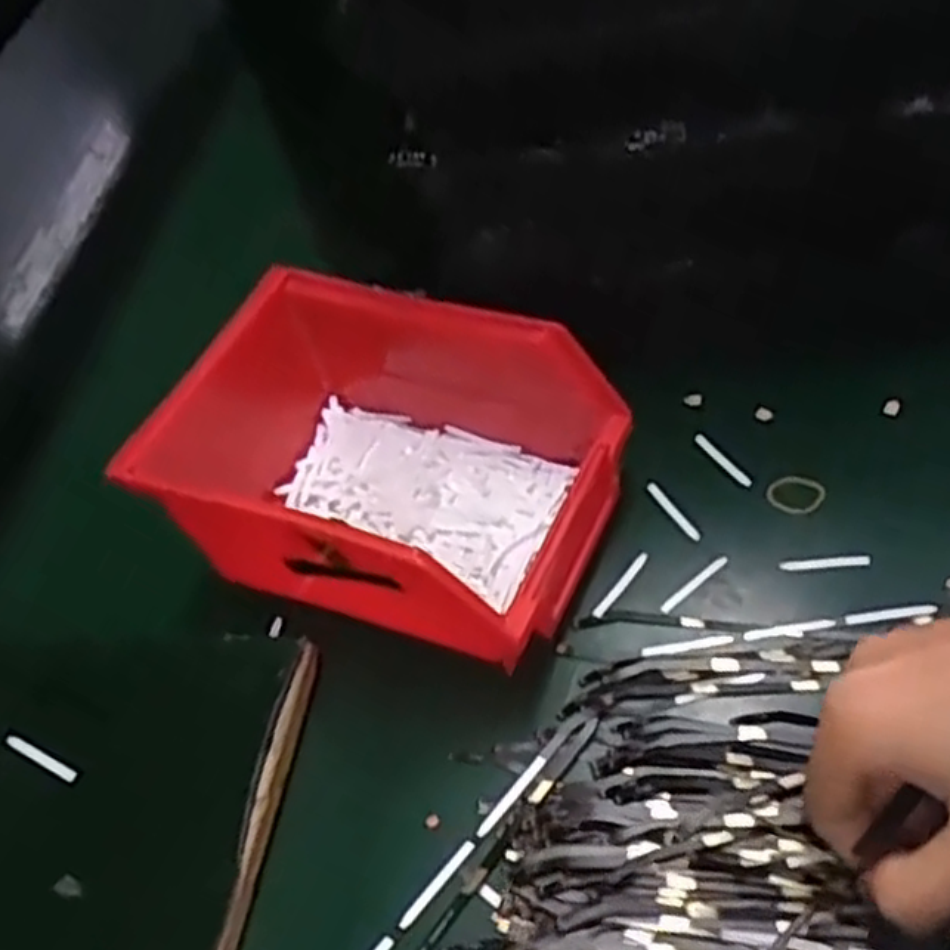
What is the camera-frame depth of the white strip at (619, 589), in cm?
36.9
